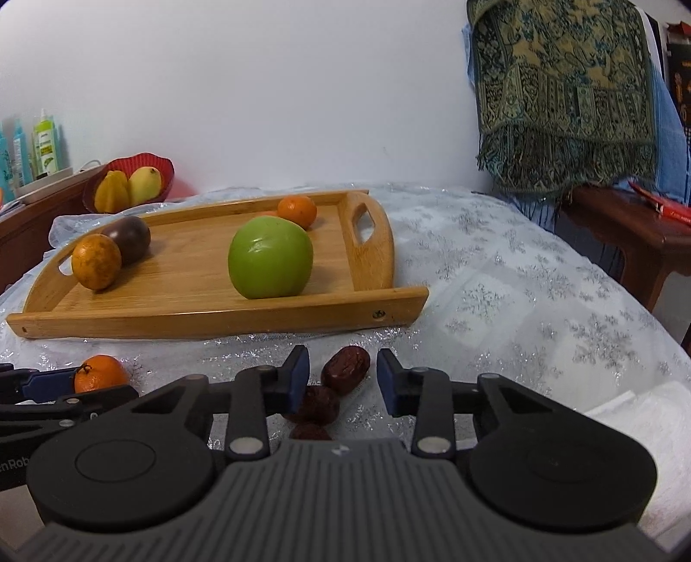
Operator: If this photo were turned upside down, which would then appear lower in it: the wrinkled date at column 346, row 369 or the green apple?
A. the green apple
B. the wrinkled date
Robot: A. the green apple
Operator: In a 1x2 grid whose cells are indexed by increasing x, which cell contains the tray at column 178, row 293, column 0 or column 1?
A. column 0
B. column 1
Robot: A. column 0
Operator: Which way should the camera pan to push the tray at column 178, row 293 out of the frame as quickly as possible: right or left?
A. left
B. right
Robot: B. right
